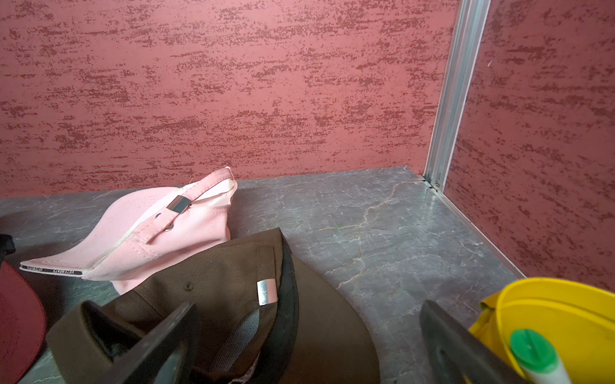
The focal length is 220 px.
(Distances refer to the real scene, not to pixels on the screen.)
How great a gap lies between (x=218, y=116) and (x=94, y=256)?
28.5 cm

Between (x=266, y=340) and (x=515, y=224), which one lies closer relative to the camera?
(x=266, y=340)

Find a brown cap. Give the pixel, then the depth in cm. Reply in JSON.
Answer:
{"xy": [234, 296], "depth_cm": 22.0}

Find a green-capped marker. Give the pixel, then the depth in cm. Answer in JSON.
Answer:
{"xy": [535, 351], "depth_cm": 9.5}

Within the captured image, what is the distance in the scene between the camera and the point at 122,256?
22.3cm

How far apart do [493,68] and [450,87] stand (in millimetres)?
72

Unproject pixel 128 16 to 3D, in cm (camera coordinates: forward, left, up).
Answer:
(36.3, 29.5, 27.0)

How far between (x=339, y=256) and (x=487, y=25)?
0.41m

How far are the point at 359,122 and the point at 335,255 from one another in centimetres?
27.1

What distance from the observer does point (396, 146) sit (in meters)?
0.49

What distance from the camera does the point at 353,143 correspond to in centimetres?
47.9

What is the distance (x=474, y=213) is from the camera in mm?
411

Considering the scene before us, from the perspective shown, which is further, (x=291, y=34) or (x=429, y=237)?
(x=291, y=34)

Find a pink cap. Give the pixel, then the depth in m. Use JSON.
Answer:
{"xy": [164, 231], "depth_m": 0.237}

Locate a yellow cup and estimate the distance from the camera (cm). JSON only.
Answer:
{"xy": [562, 321], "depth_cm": 12.2}

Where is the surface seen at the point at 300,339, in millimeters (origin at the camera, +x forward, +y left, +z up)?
(198, 6, -120)

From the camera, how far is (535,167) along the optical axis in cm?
29.5

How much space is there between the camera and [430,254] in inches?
11.77

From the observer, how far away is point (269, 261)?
9.23 inches

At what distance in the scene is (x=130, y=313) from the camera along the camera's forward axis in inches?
7.86
